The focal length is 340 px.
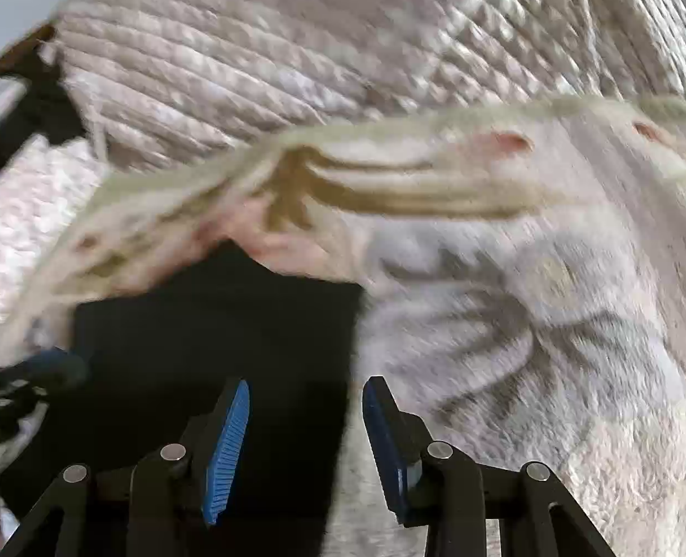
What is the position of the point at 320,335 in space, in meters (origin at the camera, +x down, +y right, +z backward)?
(0.028, -0.011, -0.166)

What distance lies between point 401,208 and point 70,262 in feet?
1.31

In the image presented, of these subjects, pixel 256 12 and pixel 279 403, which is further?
pixel 256 12

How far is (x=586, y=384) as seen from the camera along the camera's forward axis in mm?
114

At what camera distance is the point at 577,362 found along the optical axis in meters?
0.12

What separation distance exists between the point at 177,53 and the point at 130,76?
0.315 feet

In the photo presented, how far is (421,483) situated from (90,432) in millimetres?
184

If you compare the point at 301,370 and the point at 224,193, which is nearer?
the point at 301,370

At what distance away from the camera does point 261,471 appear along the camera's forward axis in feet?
0.39

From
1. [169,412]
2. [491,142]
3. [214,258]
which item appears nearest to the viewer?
[169,412]

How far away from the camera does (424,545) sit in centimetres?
9.0

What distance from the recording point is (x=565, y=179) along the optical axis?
0.21 meters

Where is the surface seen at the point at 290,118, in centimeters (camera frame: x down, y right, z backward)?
(-21.4, -6.4, -41.3)

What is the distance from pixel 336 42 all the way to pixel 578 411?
0.43m

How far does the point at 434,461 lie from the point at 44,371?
20.4cm

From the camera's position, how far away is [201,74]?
390mm

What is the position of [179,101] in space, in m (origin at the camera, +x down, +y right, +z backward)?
(-0.271, -0.233, -0.413)

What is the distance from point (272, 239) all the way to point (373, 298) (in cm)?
10.3

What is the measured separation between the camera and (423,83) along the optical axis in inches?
14.09

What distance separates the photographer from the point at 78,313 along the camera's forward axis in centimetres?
19.3

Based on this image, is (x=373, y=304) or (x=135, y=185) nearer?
(x=373, y=304)

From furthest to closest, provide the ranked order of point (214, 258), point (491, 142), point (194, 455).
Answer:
point (491, 142)
point (214, 258)
point (194, 455)

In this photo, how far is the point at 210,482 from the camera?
0.06 metres
